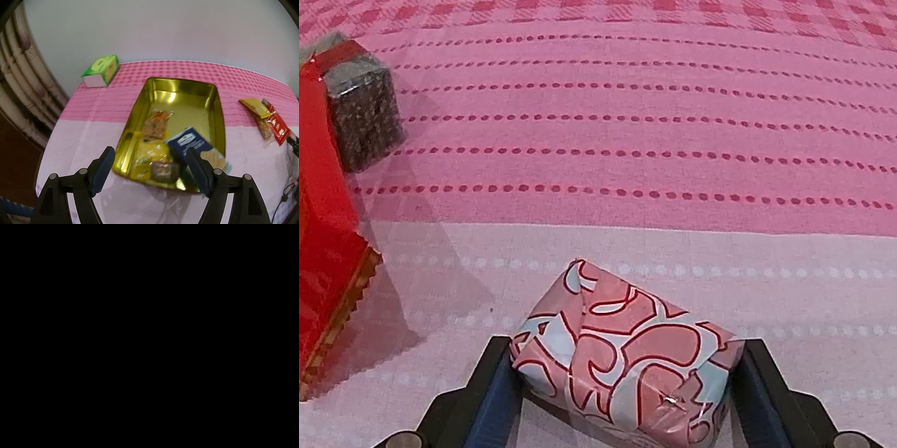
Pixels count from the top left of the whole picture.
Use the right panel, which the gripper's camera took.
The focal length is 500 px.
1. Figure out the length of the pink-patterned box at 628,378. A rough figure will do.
5 centimetres
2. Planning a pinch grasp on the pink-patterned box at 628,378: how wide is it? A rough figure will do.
3 centimetres
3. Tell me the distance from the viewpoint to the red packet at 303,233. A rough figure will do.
10 centimetres
